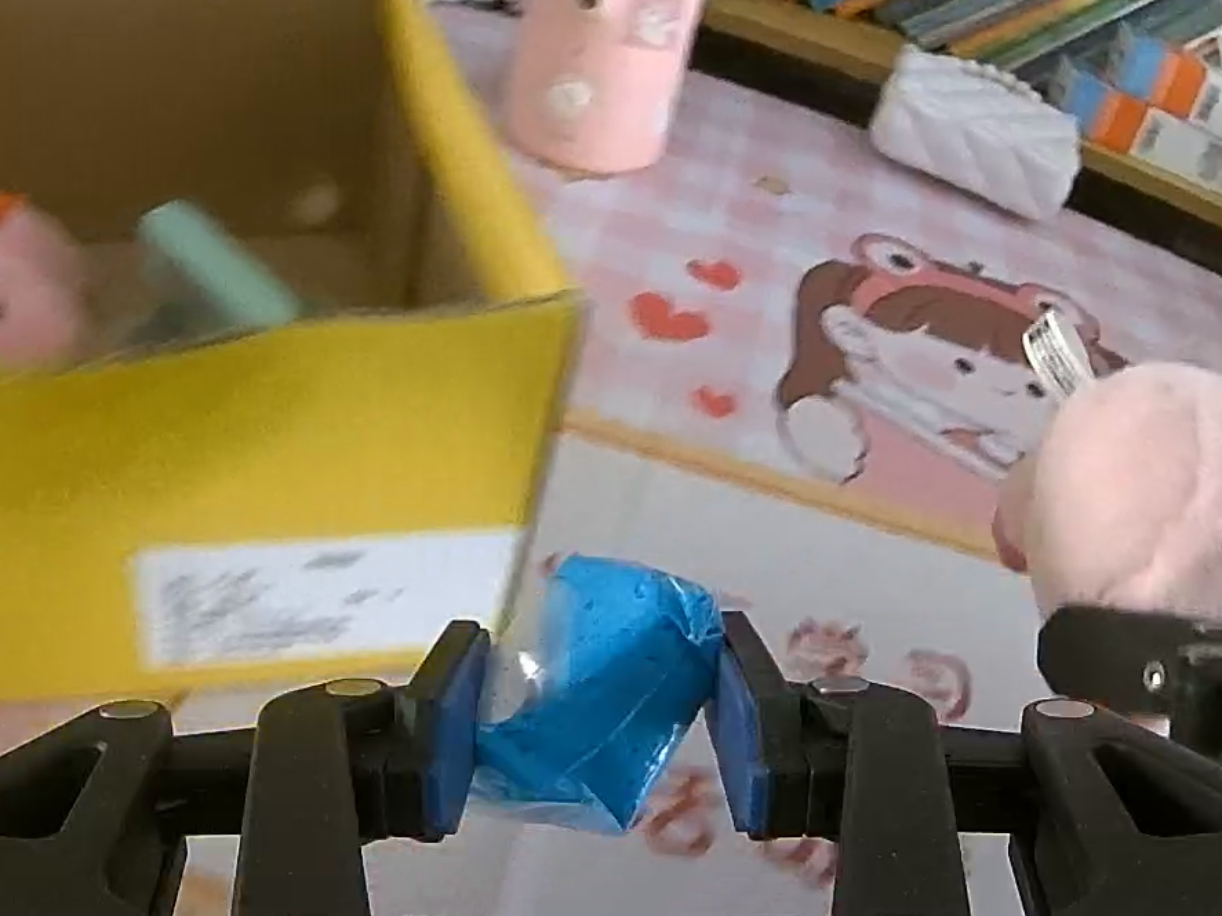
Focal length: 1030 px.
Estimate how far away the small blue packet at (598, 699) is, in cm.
13.3
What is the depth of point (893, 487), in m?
0.36
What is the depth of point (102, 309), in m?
0.34
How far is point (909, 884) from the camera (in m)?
0.07
